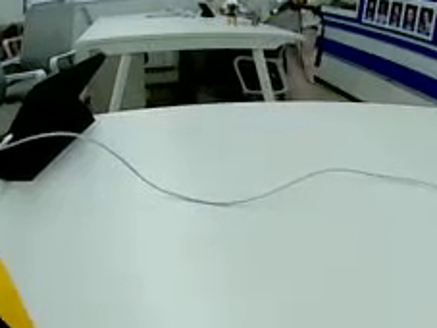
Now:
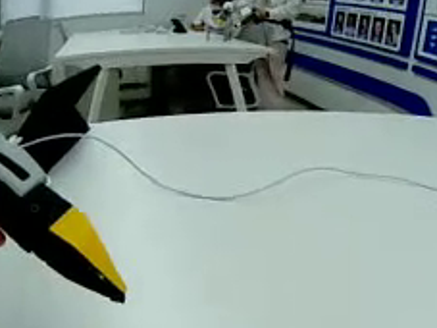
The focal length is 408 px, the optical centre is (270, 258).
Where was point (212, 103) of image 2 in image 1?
[239, 88]
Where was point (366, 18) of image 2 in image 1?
[398, 5]
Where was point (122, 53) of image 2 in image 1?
[146, 37]
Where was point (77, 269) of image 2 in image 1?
out of view
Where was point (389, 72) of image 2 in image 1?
[421, 61]
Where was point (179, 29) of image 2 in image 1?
[207, 14]
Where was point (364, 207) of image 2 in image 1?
[384, 217]
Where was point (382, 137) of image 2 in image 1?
[409, 134]
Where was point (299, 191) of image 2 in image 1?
[311, 197]
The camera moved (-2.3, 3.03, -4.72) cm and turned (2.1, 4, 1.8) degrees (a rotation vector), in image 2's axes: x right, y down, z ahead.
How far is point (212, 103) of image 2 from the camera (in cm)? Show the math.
Match in image 1: (239, 88)
Lens distortion: too large to triangulate
Estimated depth ≈ 250.3 cm
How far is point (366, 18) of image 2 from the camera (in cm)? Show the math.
Match in image 1: (398, 5)
Lens distortion: too large to triangulate
Estimated depth ≈ 288.3 cm
